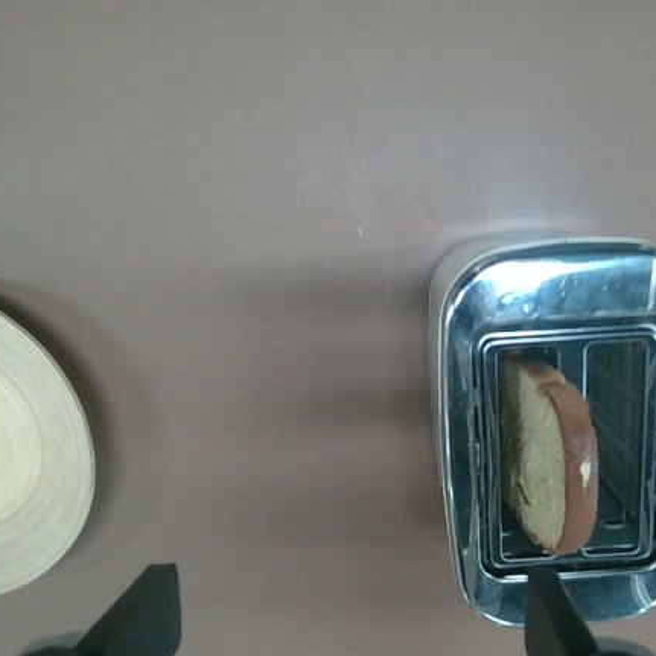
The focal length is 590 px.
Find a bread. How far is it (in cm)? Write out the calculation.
Pixel: (548, 437)
Edges: (546, 364), (551, 553)
Apparent size = √((551 − 546)² + (553 − 364)²) = 189 px
Actual size ≈ 10.8 cm
Distance from the camera = focal length × actual size / apparent size = 590 × 10.8 / 189 = 33.7 cm
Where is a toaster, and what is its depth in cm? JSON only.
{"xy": [601, 308], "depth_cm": 33.6}
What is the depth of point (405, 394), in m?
0.541
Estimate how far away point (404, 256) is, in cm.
51.2
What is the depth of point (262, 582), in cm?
58.6
